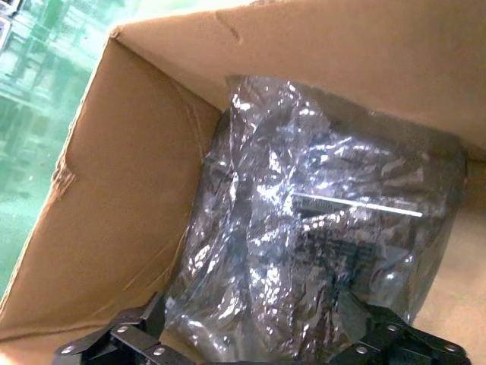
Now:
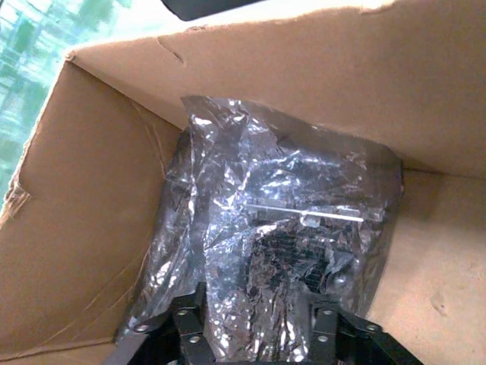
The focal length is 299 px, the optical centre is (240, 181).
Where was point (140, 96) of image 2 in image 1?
[183, 76]
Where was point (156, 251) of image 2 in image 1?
[193, 234]
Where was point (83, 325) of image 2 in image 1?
[123, 303]
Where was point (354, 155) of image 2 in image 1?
[415, 144]
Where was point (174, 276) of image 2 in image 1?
[213, 261]
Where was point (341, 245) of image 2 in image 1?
[394, 240]
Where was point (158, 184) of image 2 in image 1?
[196, 166]
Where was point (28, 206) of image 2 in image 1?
[74, 187]
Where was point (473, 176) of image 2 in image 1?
out of view
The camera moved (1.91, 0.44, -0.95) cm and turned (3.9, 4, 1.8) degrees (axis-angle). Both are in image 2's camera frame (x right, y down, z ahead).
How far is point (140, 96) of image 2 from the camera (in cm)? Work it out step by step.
Match in image 1: (183, 76)
Lens distortion: small
Without the rotation = (183, 76) rotated by (-3.9, -4, -1.8) degrees = (160, 99)
Shift in x = 160 - 140 = 20 px
Pixels from centre = 160 - 240 = -80 px
Depth = (focal length · move right - pixels from centre · move ahead) / shift = (299 · 1.91 - (-80) · (-0.95)) / 20 = (571.09 - 76) / 20 = 495.09 / 20 = 24.8 cm
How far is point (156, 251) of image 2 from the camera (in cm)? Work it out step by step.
Match in image 1: (193, 234)
Lens distortion: small
Without the rotation = (193, 234) rotated by (-3.9, -4, -1.8) degrees = (173, 258)
Shift in x = 173 - 156 = 17 px
Pixels from centre = 173 - 240 = -67 px
Depth = (focal length · move right - pixels from centre · move ahead) / shift = (299 · 1.91 - (-67) · (-0.95)) / 17 = (571.09 - 63.65) / 17 = 507.44 / 17 = 29.8 cm
